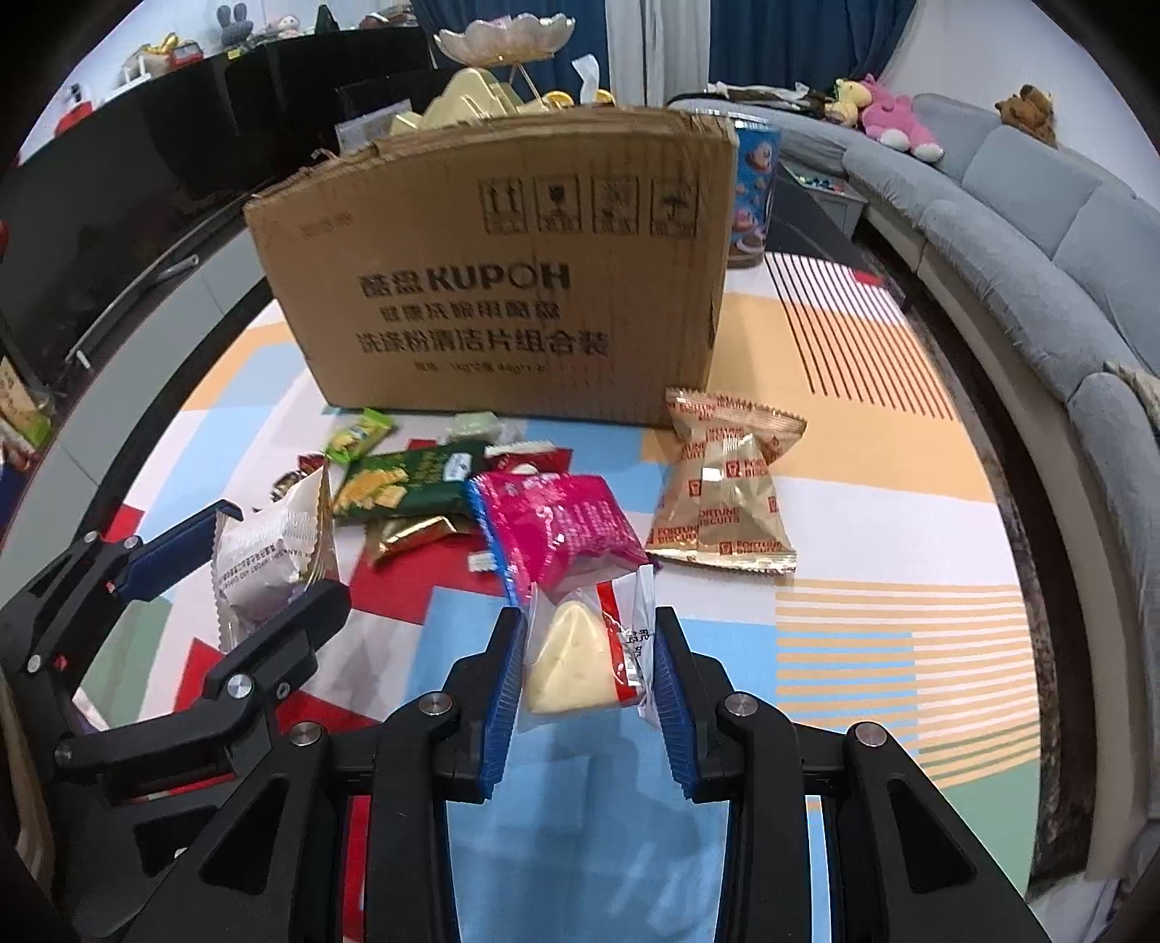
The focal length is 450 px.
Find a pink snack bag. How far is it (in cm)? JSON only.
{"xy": [557, 532], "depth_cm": 16.0}
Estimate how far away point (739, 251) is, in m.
0.333
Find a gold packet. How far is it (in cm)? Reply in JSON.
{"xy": [392, 535], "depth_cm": 19.5}
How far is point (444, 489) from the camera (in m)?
0.196
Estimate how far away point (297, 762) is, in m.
0.055
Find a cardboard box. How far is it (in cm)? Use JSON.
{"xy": [525, 266], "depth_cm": 16.5}
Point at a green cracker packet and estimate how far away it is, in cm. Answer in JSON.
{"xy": [417, 482], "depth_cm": 20.1}
